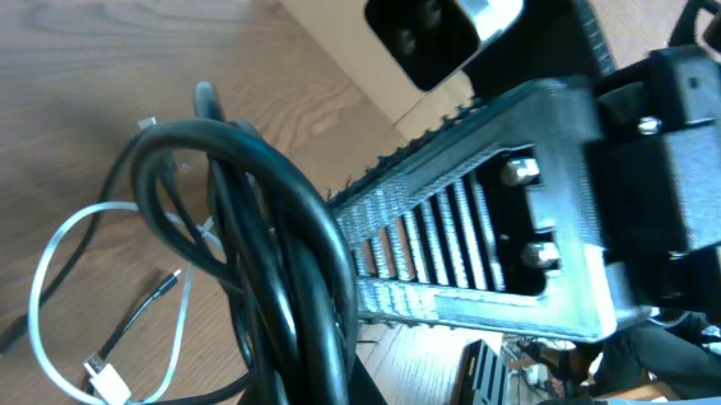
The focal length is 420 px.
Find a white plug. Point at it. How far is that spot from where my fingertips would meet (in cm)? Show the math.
Where the fingertips would meet: pixel (312, 376), depth ≈ 9.5 cm
White plug: pixel (107, 382), depth ≈ 29.0 cm
Forward = object depth - fingertip depth = 29.0 - 9.5 = 19.5 cm
Right of the fingertips ≈ -14.7 cm
Down from the fingertips ≈ 7.5 cm
Straight-line distance = √(forward² + right² + down²) = √(19.5² + (-14.7)² + 7.5²) = 25.5 cm
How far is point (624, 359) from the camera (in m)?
1.42
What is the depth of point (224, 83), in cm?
58.8
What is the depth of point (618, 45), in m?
0.67
